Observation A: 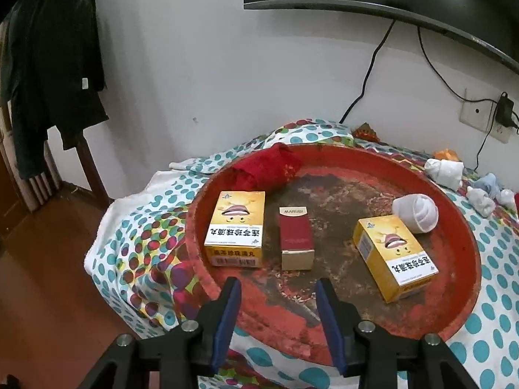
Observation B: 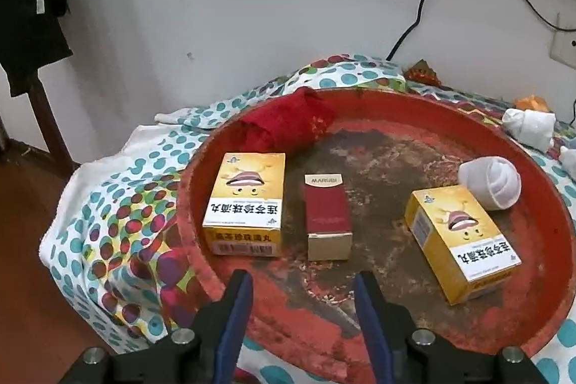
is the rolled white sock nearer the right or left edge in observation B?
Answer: right
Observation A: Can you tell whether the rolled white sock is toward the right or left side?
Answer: right
